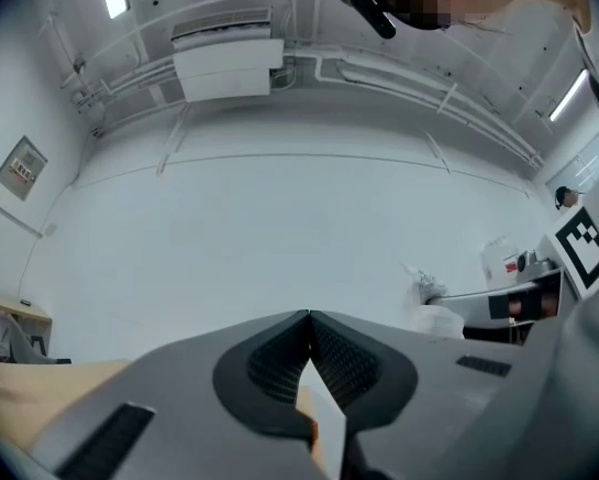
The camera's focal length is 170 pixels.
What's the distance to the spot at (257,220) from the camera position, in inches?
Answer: 37.3
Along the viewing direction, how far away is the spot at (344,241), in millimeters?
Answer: 913
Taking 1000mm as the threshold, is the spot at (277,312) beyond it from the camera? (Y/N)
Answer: N
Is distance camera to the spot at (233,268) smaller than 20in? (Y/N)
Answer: N
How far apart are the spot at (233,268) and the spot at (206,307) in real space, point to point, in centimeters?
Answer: 24.5
